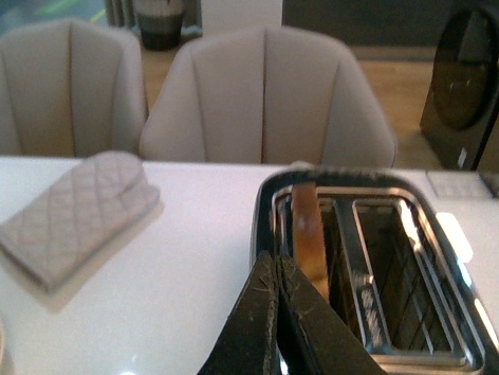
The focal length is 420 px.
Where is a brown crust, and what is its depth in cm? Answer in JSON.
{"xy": [302, 232], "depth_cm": 29.8}
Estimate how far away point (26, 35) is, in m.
0.937
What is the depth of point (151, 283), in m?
0.535
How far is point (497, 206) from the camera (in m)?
0.661
